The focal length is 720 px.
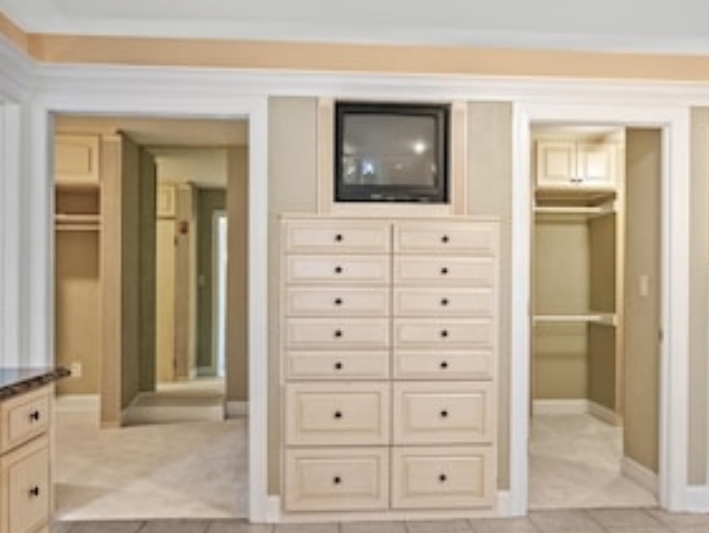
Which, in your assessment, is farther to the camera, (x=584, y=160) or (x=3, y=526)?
(x=584, y=160)

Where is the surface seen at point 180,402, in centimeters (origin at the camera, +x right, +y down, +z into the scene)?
(-158, 126, 669)

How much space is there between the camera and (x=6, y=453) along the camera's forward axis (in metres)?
2.18

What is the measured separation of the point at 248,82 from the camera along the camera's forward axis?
3.74 metres

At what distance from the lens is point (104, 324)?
19.5ft

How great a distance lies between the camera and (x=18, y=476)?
2.24m

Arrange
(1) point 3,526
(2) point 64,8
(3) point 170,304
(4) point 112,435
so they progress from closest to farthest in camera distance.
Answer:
1. (1) point 3,526
2. (2) point 64,8
3. (4) point 112,435
4. (3) point 170,304

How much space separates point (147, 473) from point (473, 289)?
8.07 ft

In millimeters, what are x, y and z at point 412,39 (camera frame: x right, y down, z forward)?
(302, -1139, 3659)

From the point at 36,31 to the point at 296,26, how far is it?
1.31 metres

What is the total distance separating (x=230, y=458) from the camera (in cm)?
500

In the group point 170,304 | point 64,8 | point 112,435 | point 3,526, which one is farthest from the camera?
point 170,304

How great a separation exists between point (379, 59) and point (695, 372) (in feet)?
7.87

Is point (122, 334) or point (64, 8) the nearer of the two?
point (64, 8)

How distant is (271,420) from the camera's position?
3.73 m

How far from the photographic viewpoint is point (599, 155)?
5.92m

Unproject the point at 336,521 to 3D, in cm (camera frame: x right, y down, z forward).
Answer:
(-8, 131, 367)

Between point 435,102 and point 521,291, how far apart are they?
1.09m

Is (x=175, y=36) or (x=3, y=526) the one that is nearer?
(x=3, y=526)

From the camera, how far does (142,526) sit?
364 cm

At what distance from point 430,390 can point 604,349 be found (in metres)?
3.10

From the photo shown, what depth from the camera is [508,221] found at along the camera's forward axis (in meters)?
3.81

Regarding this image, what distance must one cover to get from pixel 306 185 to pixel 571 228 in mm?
3615
